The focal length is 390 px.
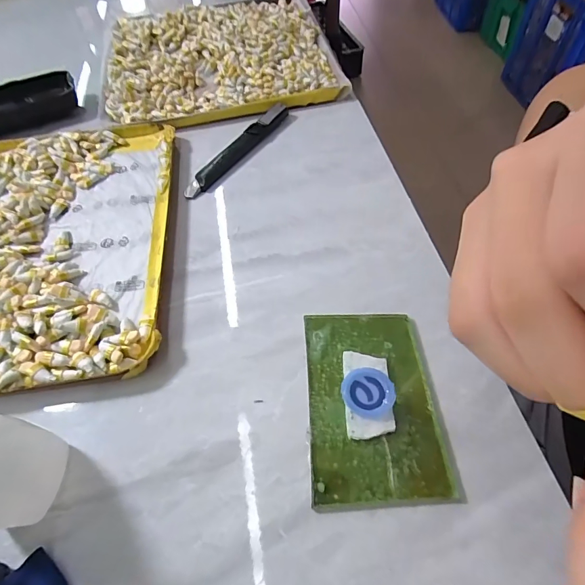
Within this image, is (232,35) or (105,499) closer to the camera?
(105,499)

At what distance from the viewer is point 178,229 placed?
0.975 ft

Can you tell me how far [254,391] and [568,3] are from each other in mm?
1867

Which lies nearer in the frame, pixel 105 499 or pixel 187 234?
pixel 105 499

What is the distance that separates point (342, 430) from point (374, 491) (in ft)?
0.10

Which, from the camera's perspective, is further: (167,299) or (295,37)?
(295,37)

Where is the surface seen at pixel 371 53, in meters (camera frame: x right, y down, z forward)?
(0.338, -1.024, 1.661)

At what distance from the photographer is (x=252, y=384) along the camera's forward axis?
0.23 metres

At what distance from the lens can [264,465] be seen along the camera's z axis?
0.20 m

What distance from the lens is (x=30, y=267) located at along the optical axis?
270 millimetres

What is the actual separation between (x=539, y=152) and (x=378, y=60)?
1.87 metres

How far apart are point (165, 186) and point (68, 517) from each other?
0.23 m

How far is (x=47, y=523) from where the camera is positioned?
189 mm

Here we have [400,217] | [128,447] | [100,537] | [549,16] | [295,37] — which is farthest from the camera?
[549,16]

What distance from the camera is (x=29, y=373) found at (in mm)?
218

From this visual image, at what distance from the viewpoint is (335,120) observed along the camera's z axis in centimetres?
36.7

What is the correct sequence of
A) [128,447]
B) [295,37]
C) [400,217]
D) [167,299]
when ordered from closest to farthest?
1. [128,447]
2. [167,299]
3. [400,217]
4. [295,37]

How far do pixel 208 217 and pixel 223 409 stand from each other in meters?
0.15

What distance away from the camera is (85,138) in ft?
1.13

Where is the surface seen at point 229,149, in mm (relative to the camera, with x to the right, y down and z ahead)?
(-54, -123, 331)

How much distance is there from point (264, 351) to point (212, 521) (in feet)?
0.30

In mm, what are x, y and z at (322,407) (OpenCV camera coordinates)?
(16, 62, 211)

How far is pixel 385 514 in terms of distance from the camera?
0.18 metres
